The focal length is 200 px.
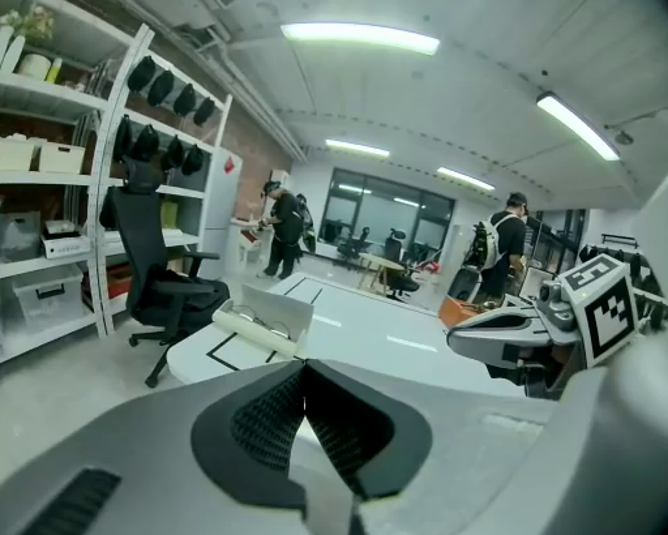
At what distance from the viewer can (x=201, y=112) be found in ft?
3.438

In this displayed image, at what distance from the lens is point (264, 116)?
8.109 feet

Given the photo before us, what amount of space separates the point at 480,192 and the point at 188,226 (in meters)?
6.137

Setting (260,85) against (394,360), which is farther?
(260,85)

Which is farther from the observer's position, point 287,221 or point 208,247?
point 287,221

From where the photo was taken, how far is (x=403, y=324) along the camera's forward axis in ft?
1.800

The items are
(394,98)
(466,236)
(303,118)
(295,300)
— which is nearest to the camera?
(295,300)

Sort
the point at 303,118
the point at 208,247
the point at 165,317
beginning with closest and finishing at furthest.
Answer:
1. the point at 165,317
2. the point at 208,247
3. the point at 303,118

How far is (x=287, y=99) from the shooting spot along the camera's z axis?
2542 millimetres

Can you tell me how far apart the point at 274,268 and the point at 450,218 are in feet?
14.845

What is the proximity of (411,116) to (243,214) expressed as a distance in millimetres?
3206

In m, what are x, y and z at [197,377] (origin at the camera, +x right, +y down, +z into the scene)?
(-0.165, 0.142, 0.192)

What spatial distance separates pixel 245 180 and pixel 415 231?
4.131 metres

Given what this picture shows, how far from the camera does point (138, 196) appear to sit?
0.642 m

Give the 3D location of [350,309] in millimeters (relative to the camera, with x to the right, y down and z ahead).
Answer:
(47, 119, 551)

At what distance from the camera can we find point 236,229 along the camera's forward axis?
2.425m

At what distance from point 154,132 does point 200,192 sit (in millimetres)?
681

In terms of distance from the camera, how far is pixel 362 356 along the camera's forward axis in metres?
0.352

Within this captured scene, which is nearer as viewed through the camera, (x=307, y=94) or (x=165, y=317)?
(x=165, y=317)

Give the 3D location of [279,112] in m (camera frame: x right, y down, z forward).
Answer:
(-0.920, -2.878, 2.952)

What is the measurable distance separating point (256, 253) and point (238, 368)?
3.142 meters

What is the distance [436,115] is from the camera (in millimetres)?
2213

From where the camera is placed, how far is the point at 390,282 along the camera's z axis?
2.755m
